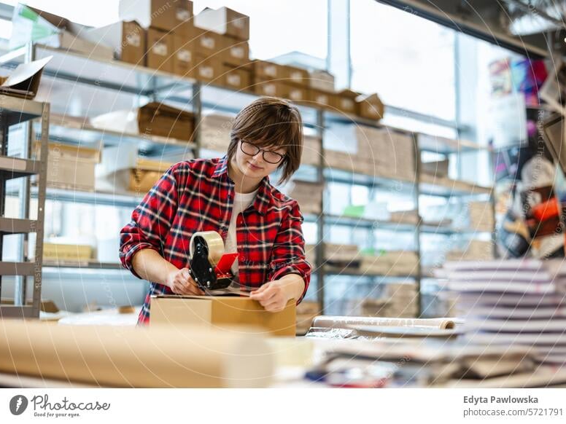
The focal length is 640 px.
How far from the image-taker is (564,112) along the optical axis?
7.53 ft

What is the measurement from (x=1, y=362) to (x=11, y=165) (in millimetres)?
782

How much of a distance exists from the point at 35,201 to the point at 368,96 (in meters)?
2.35

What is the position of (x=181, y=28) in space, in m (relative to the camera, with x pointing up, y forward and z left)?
(0.85, 2.95, 0.47)

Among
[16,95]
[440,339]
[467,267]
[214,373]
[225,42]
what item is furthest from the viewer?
[225,42]

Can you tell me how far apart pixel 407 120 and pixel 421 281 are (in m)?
1.17

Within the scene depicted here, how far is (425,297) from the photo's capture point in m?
5.02

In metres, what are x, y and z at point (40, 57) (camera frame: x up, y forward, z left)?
(0.65, 2.71, 1.03)

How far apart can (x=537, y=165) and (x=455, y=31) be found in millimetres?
2674

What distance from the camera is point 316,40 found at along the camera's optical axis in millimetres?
3497

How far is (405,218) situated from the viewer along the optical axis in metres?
4.48

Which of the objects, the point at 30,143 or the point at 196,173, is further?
the point at 30,143

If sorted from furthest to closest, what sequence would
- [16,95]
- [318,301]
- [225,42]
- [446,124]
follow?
[446,124]
[318,301]
[225,42]
[16,95]

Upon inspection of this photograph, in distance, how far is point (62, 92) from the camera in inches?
119

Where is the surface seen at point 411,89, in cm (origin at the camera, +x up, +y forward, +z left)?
(88, 456, -92)

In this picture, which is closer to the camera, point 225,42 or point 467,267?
point 467,267

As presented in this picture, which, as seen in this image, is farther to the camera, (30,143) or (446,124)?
(446,124)

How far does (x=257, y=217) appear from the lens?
1496mm

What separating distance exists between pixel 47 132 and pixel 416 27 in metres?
1.96

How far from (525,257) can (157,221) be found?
1113 millimetres

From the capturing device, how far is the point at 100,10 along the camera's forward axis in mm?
2805

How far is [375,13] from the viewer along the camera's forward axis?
3.10 metres

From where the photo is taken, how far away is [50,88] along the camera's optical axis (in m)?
2.94
